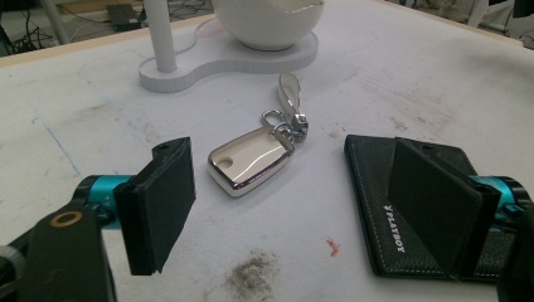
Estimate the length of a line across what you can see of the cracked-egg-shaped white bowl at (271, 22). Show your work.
Real size ≈ 10.6 cm
Opposite edges: (223, 25), (314, 25)
Size in pixels = 314 - 223 = 91 px
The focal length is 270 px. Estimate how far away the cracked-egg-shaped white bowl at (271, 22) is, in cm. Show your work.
Distance from the camera = focal length × real size / size in pixels = 270 × 10.6 / 91 = 31.5 cm
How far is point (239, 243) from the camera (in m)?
0.173
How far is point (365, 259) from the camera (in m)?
0.172
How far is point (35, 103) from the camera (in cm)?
25.5
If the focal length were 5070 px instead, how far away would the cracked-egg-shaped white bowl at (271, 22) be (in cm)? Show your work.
Distance from the camera = focal length × real size / size in pixels = 5070 × 10.6 / 91 = 590.6 cm
